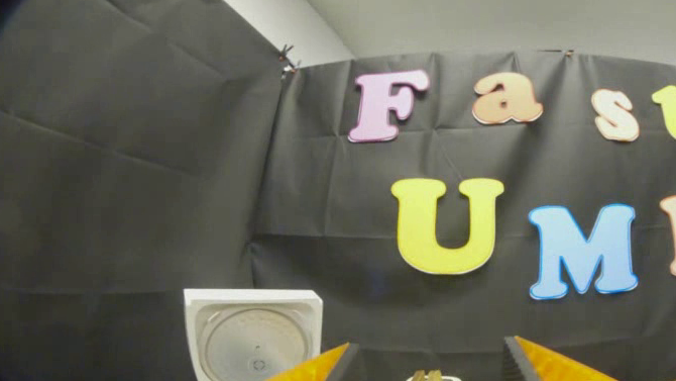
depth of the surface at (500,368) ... 0.724 meters.
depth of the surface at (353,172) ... 1.143 meters.
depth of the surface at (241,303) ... 0.497 meters.
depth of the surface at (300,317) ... 0.564 meters.
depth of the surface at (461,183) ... 0.963 meters.
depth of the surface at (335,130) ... 1.247 meters.
